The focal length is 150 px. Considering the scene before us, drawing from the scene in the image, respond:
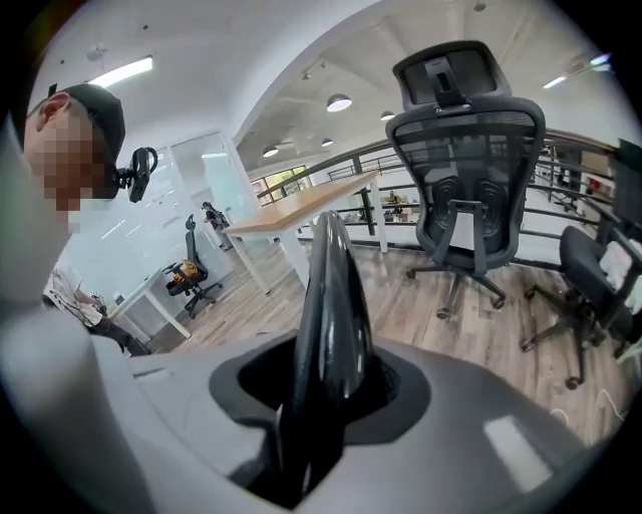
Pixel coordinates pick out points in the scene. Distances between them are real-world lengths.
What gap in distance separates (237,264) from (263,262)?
2.668 feet

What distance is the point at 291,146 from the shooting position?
15.896 ft

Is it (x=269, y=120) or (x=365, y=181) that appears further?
(x=269, y=120)

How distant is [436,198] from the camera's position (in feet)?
1.76

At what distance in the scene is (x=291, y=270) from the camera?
1792mm

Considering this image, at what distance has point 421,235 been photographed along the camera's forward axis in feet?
2.22

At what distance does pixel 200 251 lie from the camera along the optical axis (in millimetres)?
2024

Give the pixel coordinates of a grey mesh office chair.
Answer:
[467,151]

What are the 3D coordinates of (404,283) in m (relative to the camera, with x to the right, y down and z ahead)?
(0.614, 0.207, 1.029)

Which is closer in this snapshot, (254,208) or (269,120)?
(254,208)

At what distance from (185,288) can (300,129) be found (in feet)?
20.52

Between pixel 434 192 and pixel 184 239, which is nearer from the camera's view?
pixel 434 192

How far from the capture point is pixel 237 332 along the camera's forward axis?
3.754 feet

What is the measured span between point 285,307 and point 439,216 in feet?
4.14

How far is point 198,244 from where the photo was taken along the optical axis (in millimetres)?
1996

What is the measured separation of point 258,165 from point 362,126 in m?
4.40

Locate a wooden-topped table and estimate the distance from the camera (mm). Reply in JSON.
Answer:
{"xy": [311, 206], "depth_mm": 617}

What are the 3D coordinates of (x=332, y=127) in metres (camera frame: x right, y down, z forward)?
(0.431, -5.356, 5.181)

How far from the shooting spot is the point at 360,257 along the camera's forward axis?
1528 mm
